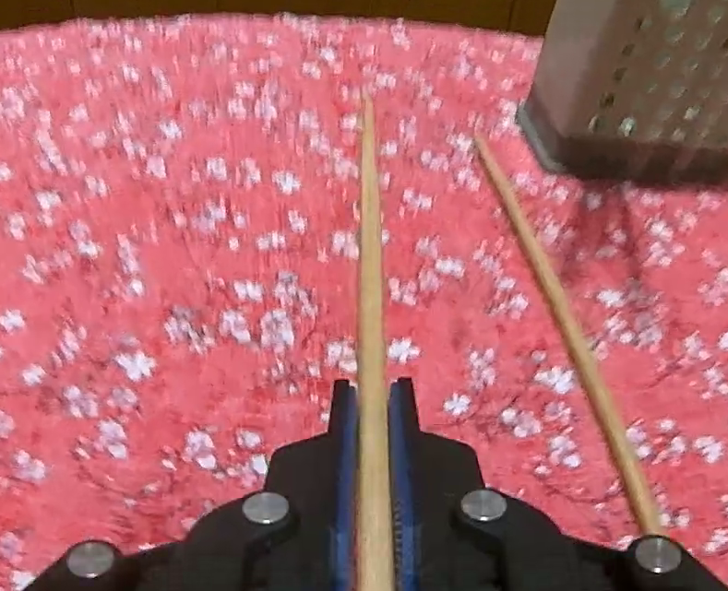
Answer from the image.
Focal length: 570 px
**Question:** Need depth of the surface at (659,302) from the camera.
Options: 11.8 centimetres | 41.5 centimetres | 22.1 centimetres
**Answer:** 22.1 centimetres

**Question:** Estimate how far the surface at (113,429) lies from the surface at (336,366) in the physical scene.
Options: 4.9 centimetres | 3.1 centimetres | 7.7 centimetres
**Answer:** 7.7 centimetres

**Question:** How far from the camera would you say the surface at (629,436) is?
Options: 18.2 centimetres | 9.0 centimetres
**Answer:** 18.2 centimetres

